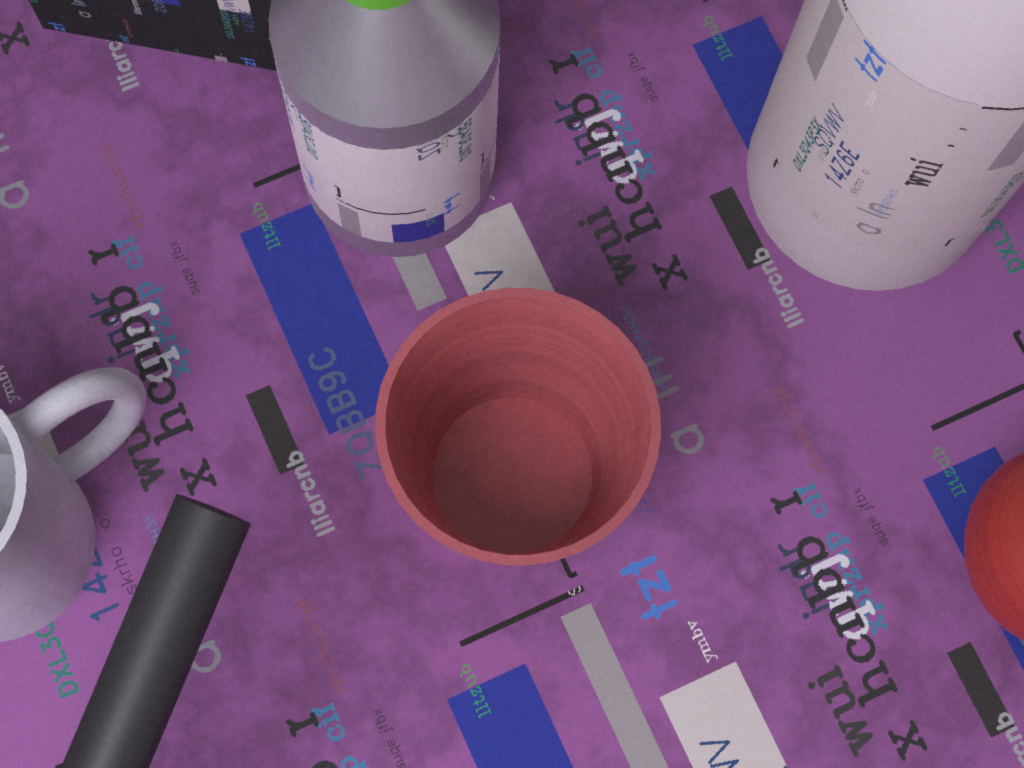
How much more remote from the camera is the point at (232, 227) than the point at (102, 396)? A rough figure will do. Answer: 9 centimeters.
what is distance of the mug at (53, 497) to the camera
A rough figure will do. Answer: 53 centimeters.
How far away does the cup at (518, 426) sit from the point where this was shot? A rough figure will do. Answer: 59 centimeters.
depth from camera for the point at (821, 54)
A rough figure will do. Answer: 50 centimeters.
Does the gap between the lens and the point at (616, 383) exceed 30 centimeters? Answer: Yes.
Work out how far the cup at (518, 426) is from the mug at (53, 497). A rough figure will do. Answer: 16 centimeters.
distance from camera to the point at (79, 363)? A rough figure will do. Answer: 60 centimeters.
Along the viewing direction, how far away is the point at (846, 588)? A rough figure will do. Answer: 59 centimeters.
